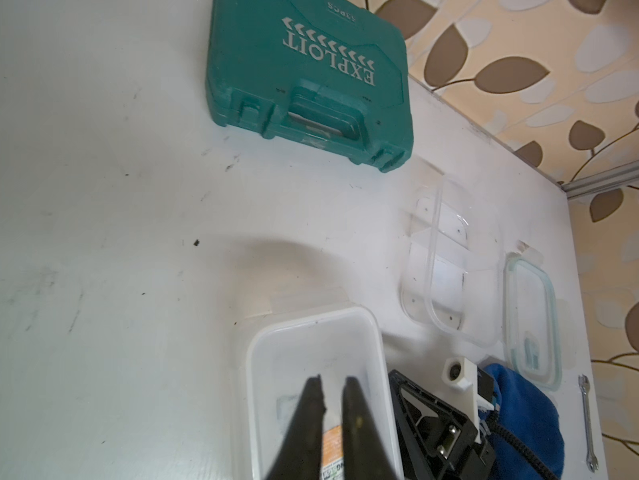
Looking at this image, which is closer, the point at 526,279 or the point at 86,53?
the point at 86,53

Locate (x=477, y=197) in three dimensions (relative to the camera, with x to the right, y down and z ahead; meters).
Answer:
(0.288, -0.071, 0.469)

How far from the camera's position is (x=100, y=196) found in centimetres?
22.6

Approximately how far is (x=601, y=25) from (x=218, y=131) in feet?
1.799

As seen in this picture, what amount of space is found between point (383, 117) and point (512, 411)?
399mm

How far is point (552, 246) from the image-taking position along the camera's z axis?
56.1 centimetres

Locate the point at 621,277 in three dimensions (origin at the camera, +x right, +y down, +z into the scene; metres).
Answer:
(0.694, 0.080, 0.574)

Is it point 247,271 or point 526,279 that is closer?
point 247,271

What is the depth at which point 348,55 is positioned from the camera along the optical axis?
1.025 feet

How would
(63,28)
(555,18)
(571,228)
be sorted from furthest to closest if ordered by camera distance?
(571,228)
(555,18)
(63,28)

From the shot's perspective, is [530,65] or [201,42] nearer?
[201,42]

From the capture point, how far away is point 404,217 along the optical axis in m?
0.375

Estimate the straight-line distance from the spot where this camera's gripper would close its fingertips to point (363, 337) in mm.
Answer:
128

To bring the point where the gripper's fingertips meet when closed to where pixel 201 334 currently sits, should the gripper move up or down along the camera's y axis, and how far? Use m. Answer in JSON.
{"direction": "down", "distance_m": 0.026}

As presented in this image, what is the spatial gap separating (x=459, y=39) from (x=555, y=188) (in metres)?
0.459

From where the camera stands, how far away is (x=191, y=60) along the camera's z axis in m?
0.284

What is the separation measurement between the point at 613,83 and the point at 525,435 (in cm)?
55.4

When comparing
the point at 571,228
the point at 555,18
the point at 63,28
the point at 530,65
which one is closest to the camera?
the point at 63,28

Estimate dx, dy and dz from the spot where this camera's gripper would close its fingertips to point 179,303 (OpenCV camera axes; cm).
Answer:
(-12.4, 0.0, 13.9)

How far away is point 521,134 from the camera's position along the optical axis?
1.845 ft

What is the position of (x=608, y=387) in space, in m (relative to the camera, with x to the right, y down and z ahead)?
(0.637, 0.303, 0.551)

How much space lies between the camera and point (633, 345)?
1.750 ft

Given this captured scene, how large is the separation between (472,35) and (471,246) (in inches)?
12.31

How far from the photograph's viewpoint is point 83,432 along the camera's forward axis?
0.193 metres

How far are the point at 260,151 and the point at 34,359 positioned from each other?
23.6cm

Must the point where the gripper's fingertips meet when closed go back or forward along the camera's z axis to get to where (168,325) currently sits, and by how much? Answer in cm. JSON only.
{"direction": "forward", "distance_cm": 13.2}

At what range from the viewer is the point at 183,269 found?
0.790 feet
